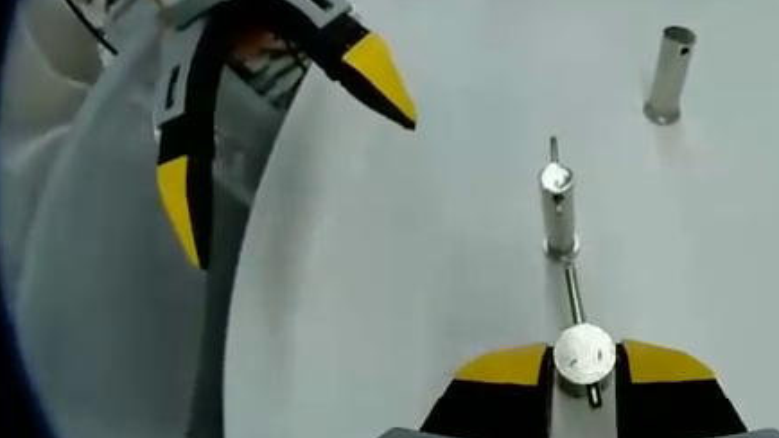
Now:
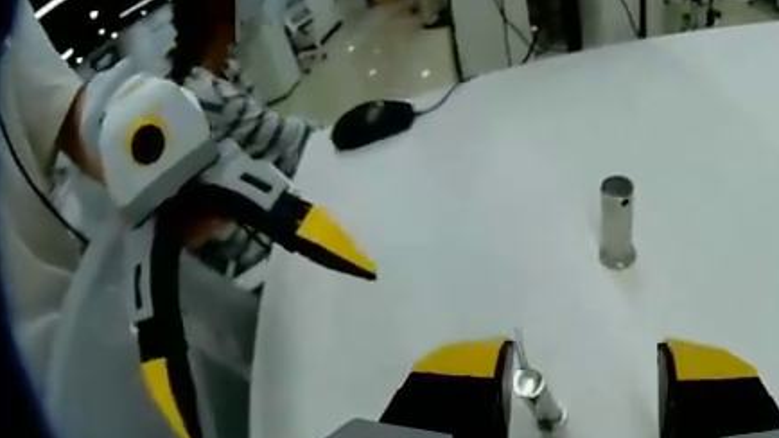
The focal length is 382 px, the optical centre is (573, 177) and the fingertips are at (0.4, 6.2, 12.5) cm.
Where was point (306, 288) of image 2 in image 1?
[335, 126]
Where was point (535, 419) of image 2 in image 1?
[548, 246]
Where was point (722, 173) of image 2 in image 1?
[776, 75]
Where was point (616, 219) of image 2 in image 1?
[670, 72]
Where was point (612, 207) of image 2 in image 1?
[670, 56]
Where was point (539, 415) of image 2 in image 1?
[553, 240]
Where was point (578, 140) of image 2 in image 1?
[642, 11]
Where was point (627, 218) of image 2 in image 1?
[680, 73]
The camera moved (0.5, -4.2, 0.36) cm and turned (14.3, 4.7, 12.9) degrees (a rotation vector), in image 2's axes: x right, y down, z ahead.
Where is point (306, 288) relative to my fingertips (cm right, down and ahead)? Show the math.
Same point in image 1: (335, 126)
Lens distortion: too large to triangulate
Estimated depth ~ 24.7 cm
Right of the camera ~ -22.0 cm
Down from the camera ~ 9.1 cm
Offset = (right, down, depth) - fingertips = (-22.0, 9.1, 24.7) - (0.4, 6.2, 12.5) = (-22.4, 2.9, 12.2) cm
Between the fingers? no
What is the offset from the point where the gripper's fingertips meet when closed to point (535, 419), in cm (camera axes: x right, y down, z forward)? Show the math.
Same point in image 1: (548, 246)
Lens distortion: too large to triangulate
Estimated depth ~ 16.9 cm
Right of the camera ~ -2.0 cm
Down from the camera ~ 12.6 cm
Offset = (right, down, depth) - fingertips = (-2.0, 12.6, 16.9) - (0.4, 6.2, 12.5) = (-2.4, 6.4, 4.4) cm
Between the fingers? no
